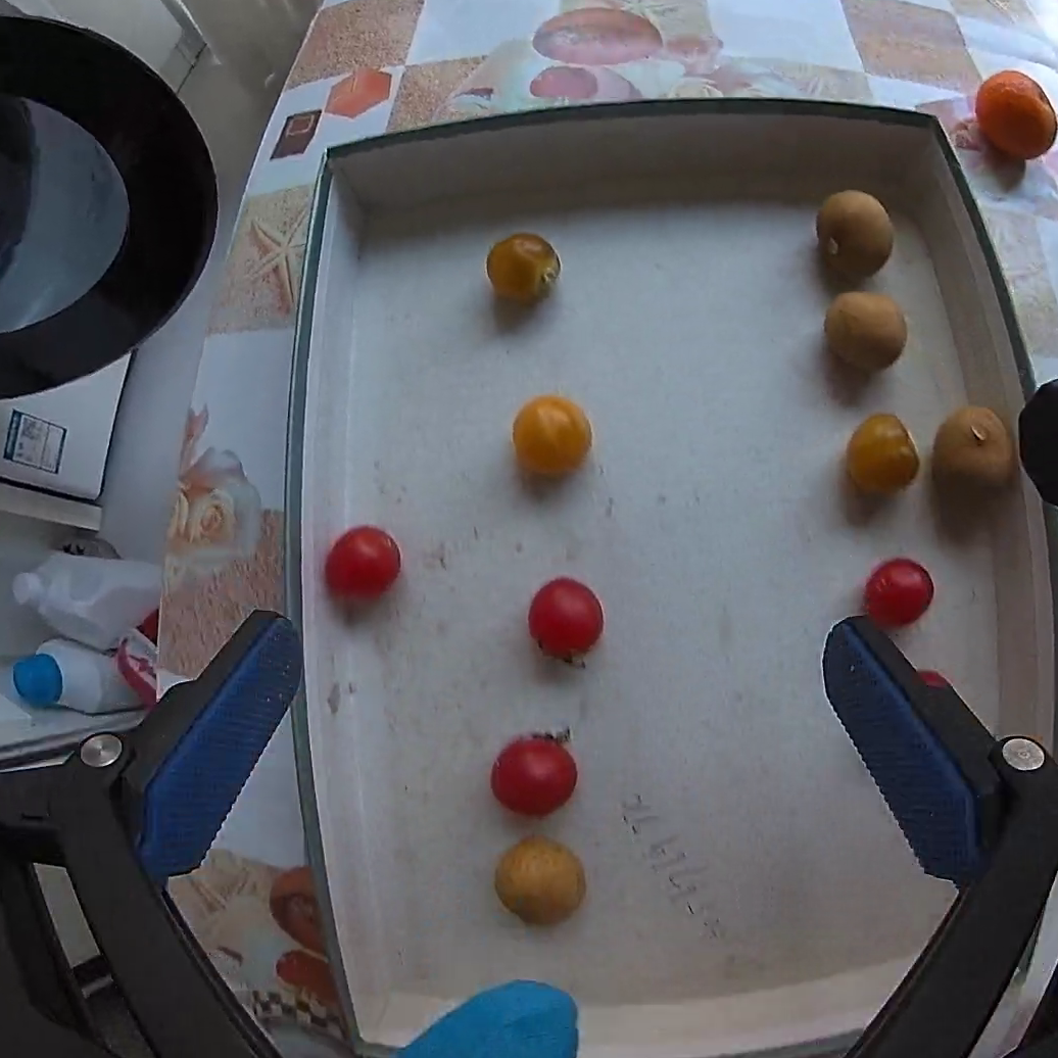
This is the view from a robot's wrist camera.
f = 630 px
### In terms of the image's left and right, which way does the white tray at (759, 906) go to reach the red tomato at (532, 776)?
left

### I need the yellow tomato at (549, 426) at the white tray at (759, 906). Do I move it left or right in the picture?
right

### If the fingers spread to 1 centimetre, is the yellow tomato at (549, 426) narrow enough for them?
no

### If the robot picked up the yellow tomato at (549, 426), which way would it have to carry it in the image to reach the red tomato at (532, 776), down or up?
down

### vertically in the picture, does the white tray at (759, 906) go down or up to reach the yellow tomato at (549, 426)?
up

